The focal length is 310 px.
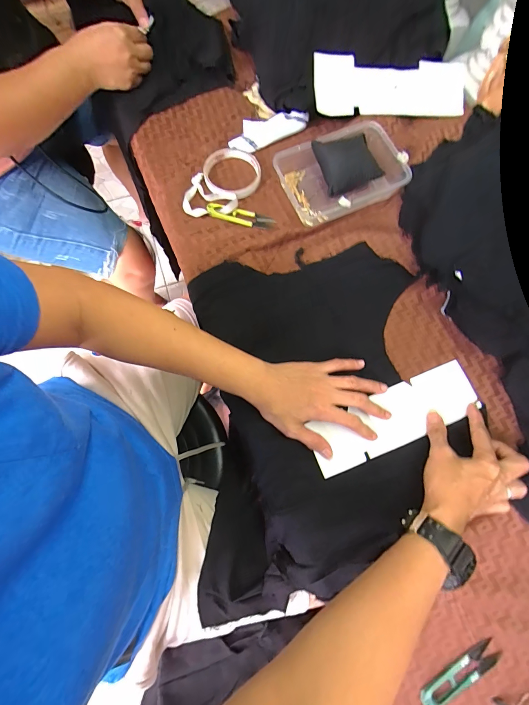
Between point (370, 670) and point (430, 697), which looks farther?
point (430, 697)

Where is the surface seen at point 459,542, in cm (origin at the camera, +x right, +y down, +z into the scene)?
(18.4, 17.9, 29.2)

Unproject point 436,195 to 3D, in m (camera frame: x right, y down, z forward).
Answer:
(0.224, -0.205, 0.403)

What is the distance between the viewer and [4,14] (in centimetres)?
47.2

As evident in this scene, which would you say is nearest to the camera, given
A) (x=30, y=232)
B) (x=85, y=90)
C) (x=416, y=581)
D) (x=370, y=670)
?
(x=370, y=670)

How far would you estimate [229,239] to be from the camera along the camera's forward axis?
446mm

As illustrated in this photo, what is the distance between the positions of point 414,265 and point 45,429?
477 mm

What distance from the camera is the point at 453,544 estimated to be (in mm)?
291

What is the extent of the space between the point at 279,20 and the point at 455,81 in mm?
296

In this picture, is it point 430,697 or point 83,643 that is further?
point 430,697

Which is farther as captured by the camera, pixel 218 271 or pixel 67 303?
pixel 218 271

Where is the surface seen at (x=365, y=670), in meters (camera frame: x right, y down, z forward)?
(0.075, 0.236, 0.229)

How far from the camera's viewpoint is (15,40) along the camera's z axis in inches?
19.86

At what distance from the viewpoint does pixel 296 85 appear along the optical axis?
0.472 meters

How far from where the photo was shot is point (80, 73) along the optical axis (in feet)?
1.513

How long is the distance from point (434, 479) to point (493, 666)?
0.219 m

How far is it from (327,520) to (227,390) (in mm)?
195

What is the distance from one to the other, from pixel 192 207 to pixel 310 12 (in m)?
0.356

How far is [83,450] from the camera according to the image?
0.940 feet

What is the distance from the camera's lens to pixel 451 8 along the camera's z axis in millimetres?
573

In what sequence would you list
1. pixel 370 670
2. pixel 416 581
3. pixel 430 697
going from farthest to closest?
pixel 430 697, pixel 416 581, pixel 370 670

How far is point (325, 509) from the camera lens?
0.375 meters

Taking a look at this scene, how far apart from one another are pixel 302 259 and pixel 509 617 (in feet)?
1.666
